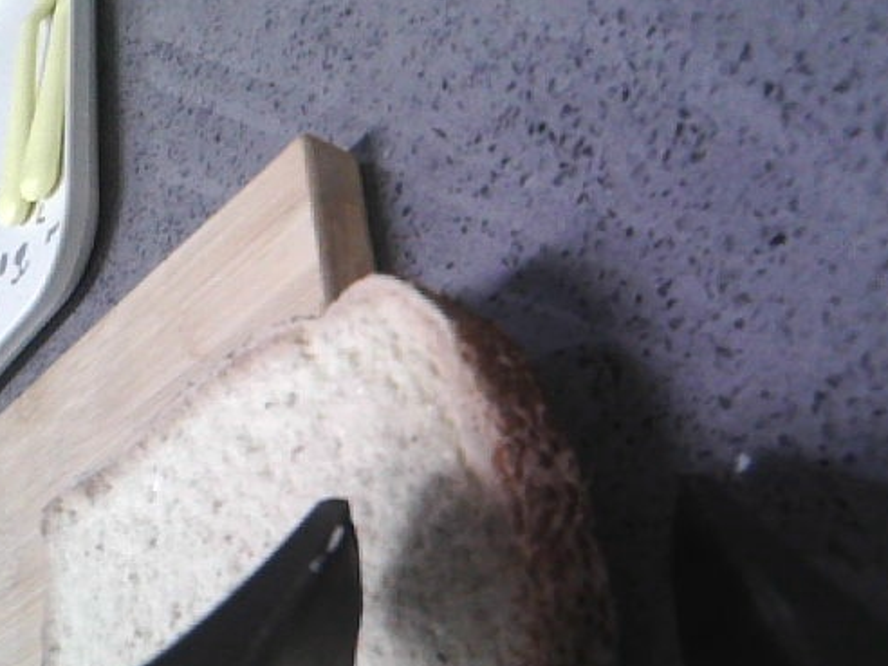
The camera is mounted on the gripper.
**Question:** left/right + up/down from the gripper axis to the bread at column 396, row 405
I need it in centimeters.
**Answer:** left by 2 and up by 1

**Question:** How much more forward travel do the fingers need to be level with the white tray at column 2, row 278? I need it in centimeters. Just the number.
**Answer:** 25

